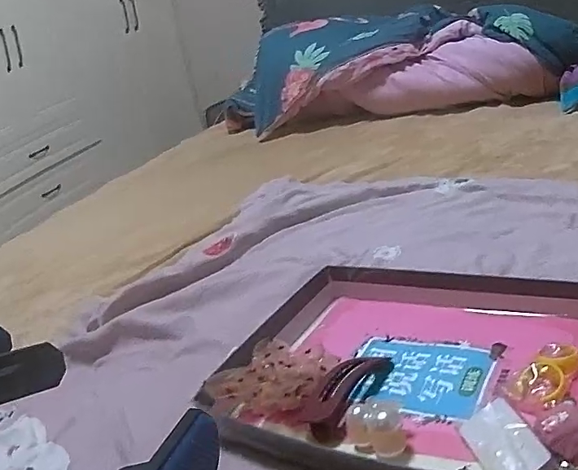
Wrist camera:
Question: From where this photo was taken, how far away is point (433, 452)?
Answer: About 313 millimetres.

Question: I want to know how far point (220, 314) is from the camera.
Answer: About 557 millimetres.

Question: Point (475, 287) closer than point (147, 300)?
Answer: Yep.

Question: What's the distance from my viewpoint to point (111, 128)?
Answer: About 2640 millimetres.

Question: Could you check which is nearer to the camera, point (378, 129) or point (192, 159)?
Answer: Point (378, 129).

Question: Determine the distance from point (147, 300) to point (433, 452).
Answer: About 421 millimetres.

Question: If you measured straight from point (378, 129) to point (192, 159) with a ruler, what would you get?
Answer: About 583 millimetres.

